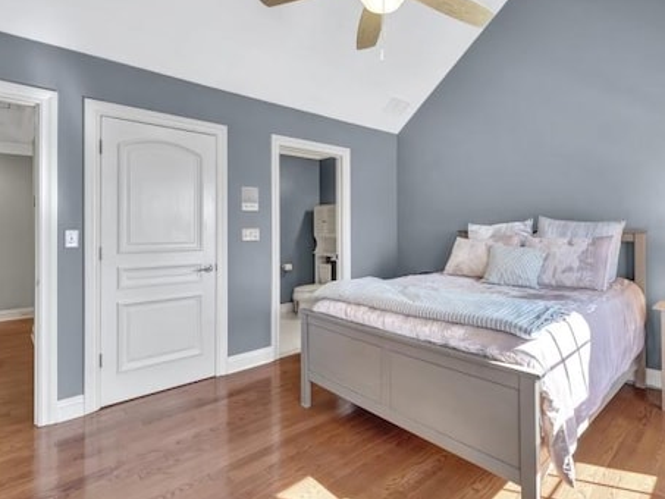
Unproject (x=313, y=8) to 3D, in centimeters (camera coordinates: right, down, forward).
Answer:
(-14, -191, 327)

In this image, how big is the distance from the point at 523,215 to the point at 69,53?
3.94 meters

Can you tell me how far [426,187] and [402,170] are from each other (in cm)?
42

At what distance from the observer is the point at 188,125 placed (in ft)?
11.4

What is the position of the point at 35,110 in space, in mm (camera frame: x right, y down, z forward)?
(-1955, -929, 2919)

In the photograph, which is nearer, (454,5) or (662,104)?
(454,5)

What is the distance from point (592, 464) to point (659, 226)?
6.62 feet

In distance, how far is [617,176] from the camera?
3.40 metres

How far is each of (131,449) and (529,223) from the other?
11.6 ft

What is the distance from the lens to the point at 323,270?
641 centimetres

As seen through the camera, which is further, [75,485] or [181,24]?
[181,24]

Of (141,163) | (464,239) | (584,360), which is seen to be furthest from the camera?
(464,239)

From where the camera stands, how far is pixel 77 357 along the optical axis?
307 centimetres

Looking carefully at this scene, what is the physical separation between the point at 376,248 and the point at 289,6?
9.11 ft

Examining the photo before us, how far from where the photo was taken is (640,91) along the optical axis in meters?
3.20

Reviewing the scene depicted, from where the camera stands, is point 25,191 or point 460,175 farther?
point 25,191

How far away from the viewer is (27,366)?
4.15 meters

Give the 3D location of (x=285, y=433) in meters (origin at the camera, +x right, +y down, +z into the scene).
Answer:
(-0.28, 1.13, 2.71)

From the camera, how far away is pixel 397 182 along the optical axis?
5.24 m

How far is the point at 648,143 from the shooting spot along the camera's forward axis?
3198 millimetres

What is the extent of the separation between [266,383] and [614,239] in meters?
2.97

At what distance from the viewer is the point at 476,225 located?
4.25 metres

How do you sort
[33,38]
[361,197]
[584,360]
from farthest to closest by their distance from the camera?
[361,197] → [33,38] → [584,360]
